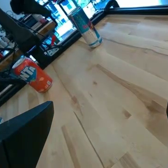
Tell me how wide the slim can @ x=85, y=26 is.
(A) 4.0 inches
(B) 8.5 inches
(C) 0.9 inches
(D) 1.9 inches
(D) 1.9 inches
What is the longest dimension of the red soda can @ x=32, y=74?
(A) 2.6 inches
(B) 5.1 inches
(B) 5.1 inches
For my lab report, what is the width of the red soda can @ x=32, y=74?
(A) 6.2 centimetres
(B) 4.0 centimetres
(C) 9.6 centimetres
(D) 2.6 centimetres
(A) 6.2 centimetres
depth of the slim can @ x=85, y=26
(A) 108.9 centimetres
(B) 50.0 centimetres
(B) 50.0 centimetres
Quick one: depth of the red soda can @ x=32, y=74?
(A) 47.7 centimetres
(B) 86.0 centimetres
(A) 47.7 centimetres
